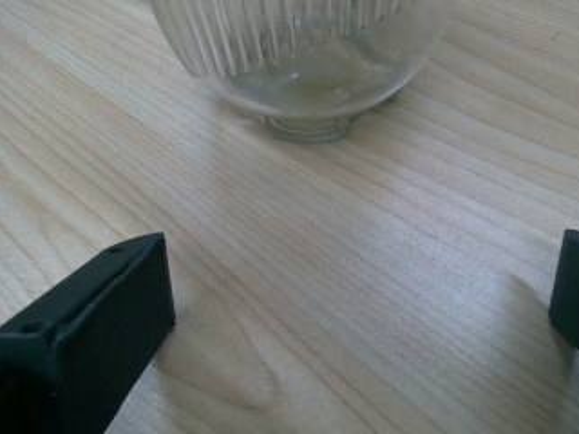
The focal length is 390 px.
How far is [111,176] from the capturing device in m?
0.119

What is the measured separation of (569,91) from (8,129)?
0.180m

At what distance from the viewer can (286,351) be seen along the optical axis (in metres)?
0.092

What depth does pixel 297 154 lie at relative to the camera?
0.118 meters

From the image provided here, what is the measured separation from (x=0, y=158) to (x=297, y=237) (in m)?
0.094

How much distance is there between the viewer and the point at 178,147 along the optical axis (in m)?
0.122

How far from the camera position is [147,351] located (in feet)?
0.247

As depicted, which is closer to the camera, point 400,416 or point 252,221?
point 400,416

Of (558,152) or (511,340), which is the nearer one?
(511,340)

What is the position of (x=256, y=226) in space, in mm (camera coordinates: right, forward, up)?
(-9, 108, -3)

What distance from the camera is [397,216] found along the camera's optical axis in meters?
0.106

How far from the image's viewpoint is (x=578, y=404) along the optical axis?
0.266 ft

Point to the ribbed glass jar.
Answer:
(303, 55)

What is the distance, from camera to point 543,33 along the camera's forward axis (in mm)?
134

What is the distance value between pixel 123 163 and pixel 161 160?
1.1 cm

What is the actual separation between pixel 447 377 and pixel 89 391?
2.79 inches

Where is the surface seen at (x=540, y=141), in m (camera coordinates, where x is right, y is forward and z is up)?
(0.076, 0.113, 0.023)

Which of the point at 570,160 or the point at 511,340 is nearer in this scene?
the point at 511,340
